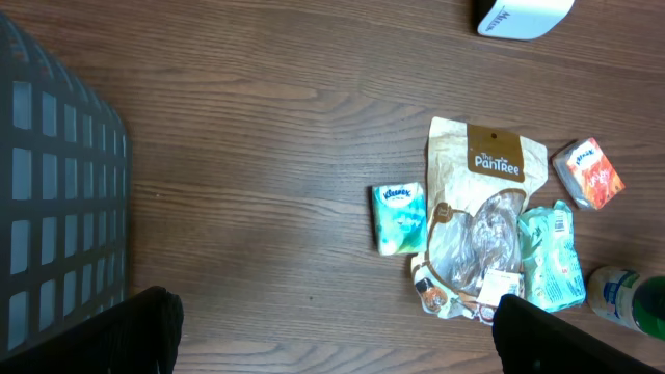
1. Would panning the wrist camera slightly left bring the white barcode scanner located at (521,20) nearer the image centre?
No.
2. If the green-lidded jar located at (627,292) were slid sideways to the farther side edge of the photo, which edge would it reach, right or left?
Left.
